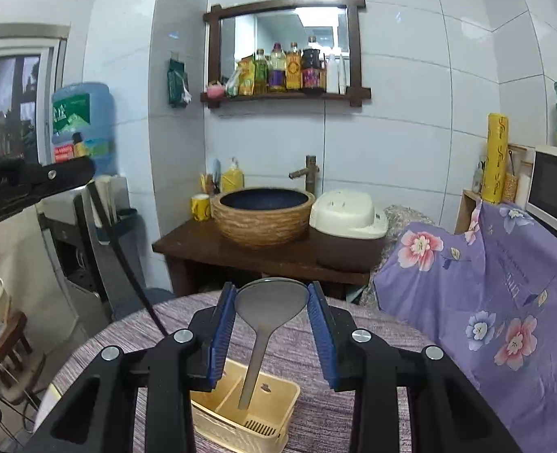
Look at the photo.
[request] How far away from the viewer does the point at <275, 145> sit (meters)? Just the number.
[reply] 1.103
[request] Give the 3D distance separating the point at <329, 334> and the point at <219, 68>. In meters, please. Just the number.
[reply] 1.261
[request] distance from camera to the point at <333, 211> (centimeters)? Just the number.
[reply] 66.0
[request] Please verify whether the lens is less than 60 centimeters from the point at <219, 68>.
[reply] No.
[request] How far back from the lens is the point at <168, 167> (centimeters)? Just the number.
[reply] 94.4
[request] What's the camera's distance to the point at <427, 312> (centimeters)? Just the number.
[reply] 61.3
